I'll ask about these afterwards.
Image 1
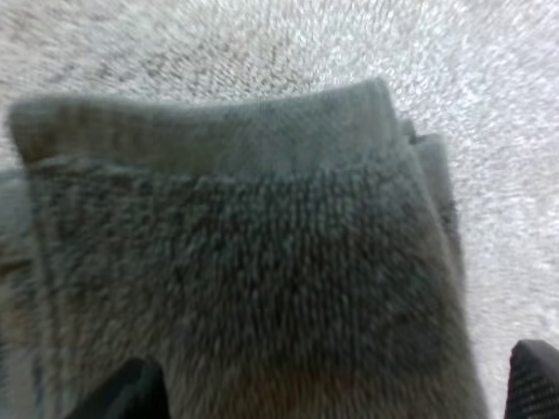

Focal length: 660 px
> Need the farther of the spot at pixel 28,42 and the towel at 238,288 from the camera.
Probably the spot at pixel 28,42.
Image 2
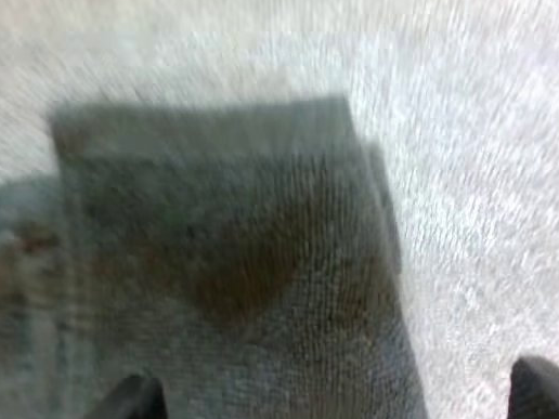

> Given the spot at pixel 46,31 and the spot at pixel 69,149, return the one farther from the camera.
The more distant is the spot at pixel 46,31.
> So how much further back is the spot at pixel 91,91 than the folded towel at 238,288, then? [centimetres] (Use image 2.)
Something like 4.5 centimetres.
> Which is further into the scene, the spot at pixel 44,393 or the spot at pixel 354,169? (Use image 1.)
Looks like the spot at pixel 44,393.
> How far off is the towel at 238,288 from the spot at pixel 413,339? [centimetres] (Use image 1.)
About 3.4 centimetres.
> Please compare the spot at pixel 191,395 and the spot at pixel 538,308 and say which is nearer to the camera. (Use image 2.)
The spot at pixel 191,395 sits closer.
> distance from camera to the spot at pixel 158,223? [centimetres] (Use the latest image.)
Estimated at 19.2 centimetres.
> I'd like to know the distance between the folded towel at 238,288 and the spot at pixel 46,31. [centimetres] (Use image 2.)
Best guess: 11.8 centimetres.
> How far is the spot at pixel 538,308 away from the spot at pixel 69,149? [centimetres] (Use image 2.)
The distance is about 17.1 centimetres.
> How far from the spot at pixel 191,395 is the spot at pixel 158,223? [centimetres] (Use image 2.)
5.6 centimetres
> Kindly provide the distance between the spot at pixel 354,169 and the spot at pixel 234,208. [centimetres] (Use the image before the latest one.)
Straight line: 2.3 centimetres.
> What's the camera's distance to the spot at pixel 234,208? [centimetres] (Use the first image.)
The spot at pixel 234,208 sits about 11.9 centimetres away.
